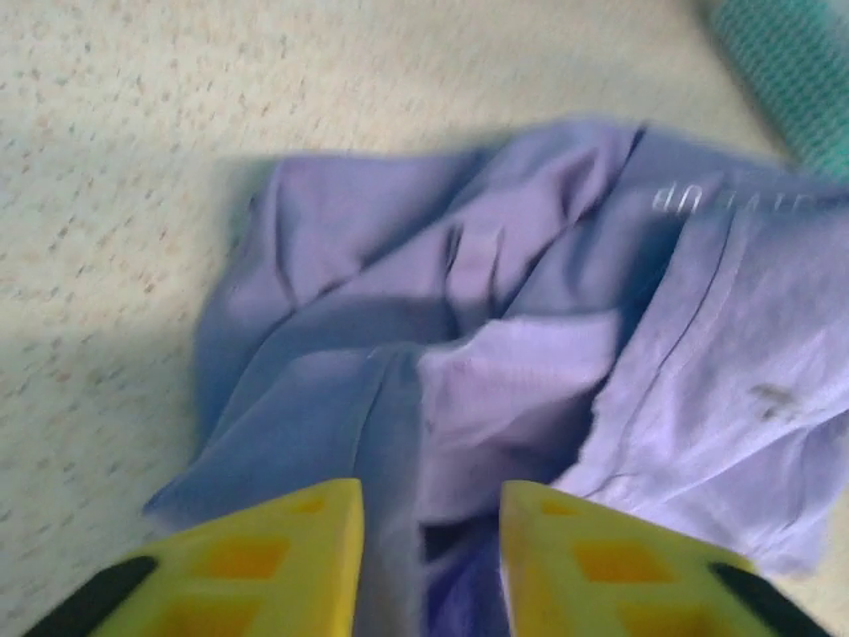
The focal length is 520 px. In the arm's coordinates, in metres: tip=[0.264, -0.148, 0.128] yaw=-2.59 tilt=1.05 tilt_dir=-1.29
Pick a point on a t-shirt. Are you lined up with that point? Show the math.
T-shirt: at (531, 333)
Where the gripper would land if it went straight down: (377, 526)
Offset right in the image ≈ 0.051 m
Offset up in the image ≈ 0.064 m
Image right, in the arm's axes = (cos(yaw), sin(yaw)) = (cos(-2.59), sin(-2.59)) = (-0.852, -0.524)
Image up, in the arm's axes = (-sin(yaw), cos(yaw)) = (0.524, -0.852)
Move = offset right * image right + offset up * image up = 0.051 * (-0.852, -0.524) + 0.064 * (0.524, -0.852) = (-0.010, -0.081) m
Target = tip + move = (0.264, -0.148) + (-0.010, -0.081) = (0.254, -0.229) m
Length of the move = sqrt((-0.010)^2 + (-0.081)^2) = 0.082 m
Lined up (within 0.02 m)? 0.082 >= 0.02, so no
